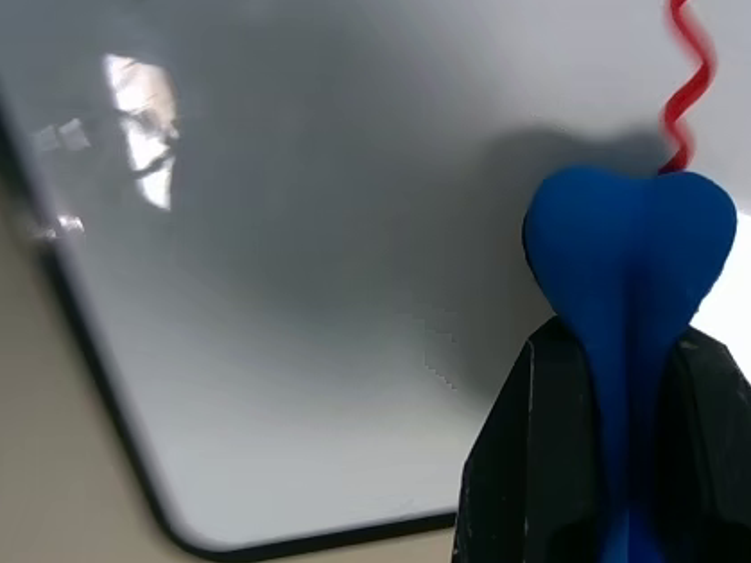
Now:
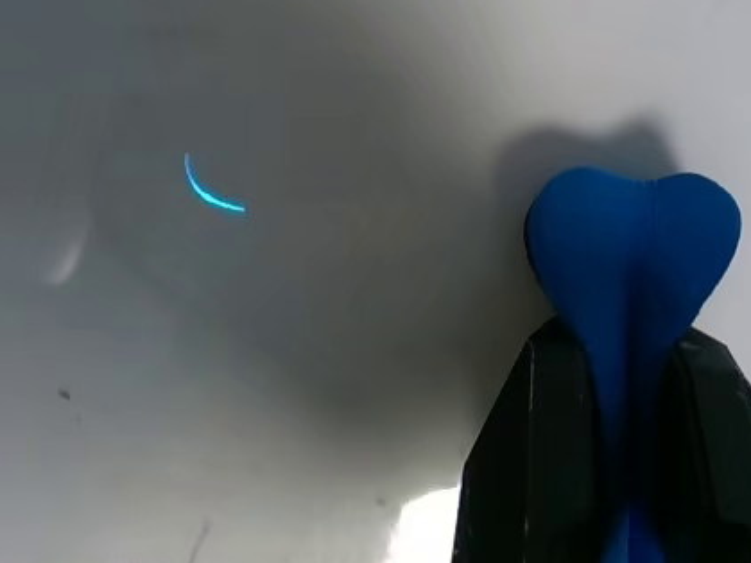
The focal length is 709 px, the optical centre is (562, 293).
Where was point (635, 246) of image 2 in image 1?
moved
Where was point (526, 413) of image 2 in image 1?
on the gripper
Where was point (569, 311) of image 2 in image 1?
on the gripper
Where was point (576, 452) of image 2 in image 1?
on the gripper
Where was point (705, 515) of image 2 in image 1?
on the gripper
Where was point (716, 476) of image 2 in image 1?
on the gripper
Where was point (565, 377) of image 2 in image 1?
on the gripper
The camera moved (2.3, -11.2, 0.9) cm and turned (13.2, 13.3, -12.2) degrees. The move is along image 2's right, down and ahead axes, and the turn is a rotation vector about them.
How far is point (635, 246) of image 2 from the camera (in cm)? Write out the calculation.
Match in image 1: it moved, so can't triangulate
Estimated depth ≈ 11.6 cm
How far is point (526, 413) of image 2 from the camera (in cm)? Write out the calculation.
Match in image 1: it moves with the camera, so can't triangulate
Estimated depth ≈ 9.7 cm
